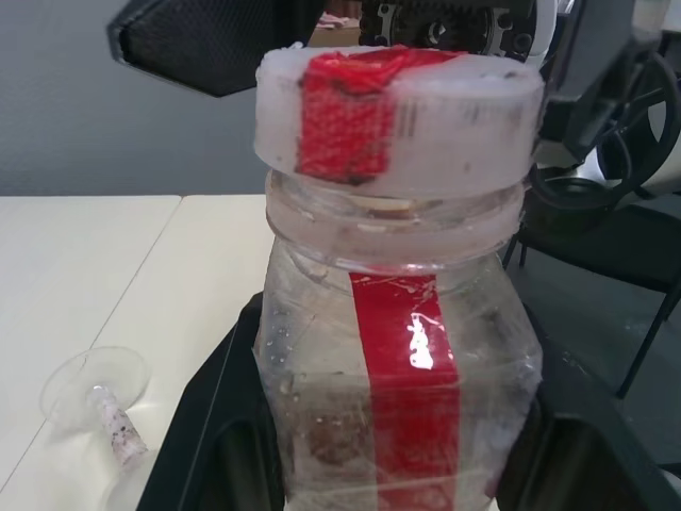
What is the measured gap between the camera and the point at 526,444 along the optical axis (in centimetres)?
6.1

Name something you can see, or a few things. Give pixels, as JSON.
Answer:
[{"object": "wine glass", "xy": [95, 393]}]

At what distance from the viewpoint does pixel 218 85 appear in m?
0.082

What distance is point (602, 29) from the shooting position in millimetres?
70

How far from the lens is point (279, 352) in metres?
0.061

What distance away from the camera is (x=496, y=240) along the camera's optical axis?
60 millimetres

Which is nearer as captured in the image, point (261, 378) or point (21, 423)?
point (261, 378)

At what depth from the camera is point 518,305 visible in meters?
0.067

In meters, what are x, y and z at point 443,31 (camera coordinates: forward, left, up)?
(0.115, -0.028, 0.062)

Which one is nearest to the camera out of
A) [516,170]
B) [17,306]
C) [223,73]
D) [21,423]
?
[516,170]

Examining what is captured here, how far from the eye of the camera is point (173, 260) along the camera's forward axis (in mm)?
486

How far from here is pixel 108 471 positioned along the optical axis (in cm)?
27.9

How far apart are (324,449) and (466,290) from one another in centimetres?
3.1

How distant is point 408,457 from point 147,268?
18.53 inches

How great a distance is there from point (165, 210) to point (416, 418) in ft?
1.953

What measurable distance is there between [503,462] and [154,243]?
52.1cm

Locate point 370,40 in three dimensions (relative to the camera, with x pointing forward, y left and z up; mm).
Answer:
(118, -9, 62)

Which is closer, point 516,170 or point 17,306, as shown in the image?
point 516,170
